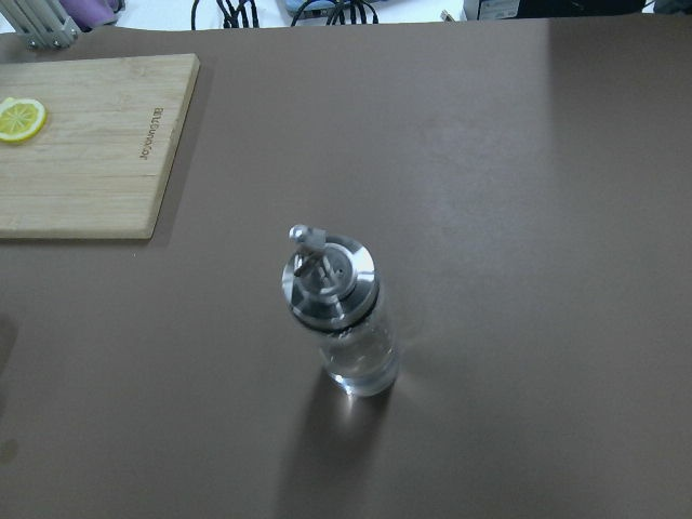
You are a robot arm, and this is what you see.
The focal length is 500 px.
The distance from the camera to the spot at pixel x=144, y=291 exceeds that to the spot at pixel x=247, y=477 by 8.5 cm.
